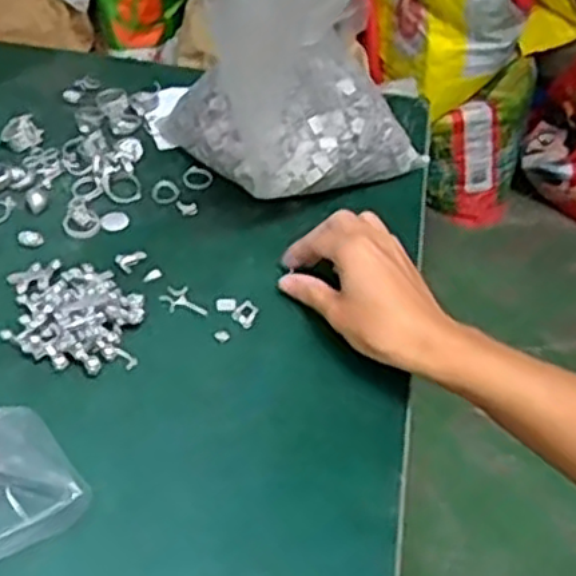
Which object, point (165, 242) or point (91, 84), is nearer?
point (165, 242)

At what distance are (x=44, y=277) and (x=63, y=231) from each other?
4.8 cm

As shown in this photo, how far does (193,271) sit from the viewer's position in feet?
1.859

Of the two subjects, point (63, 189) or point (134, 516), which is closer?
point (134, 516)

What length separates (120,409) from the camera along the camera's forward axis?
496 mm

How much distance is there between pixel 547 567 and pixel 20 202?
91.1 cm

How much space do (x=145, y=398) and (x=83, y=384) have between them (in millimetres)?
39

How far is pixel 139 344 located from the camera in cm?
52.5

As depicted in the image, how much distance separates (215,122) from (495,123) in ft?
3.650

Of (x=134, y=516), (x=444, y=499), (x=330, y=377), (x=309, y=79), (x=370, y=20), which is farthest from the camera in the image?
(x=370, y=20)

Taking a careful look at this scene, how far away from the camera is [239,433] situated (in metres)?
0.498

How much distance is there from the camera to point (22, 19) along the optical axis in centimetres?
147.1

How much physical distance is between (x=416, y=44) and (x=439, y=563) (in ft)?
2.754

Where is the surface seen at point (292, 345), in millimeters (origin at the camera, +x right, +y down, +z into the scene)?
(2, 36, 537)

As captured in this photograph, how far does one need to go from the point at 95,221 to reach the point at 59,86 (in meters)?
0.166

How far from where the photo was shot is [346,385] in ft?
1.699

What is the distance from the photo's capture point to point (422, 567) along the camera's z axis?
117.7cm

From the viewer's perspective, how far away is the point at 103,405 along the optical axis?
0.497m

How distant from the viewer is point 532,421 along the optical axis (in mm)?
458

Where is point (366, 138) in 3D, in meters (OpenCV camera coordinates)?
(0.055, -0.105, 0.593)

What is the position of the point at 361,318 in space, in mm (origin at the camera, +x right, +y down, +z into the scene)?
(42, 17, 497)

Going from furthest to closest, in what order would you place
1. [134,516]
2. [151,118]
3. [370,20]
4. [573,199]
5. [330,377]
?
[573,199] > [370,20] > [151,118] > [330,377] > [134,516]
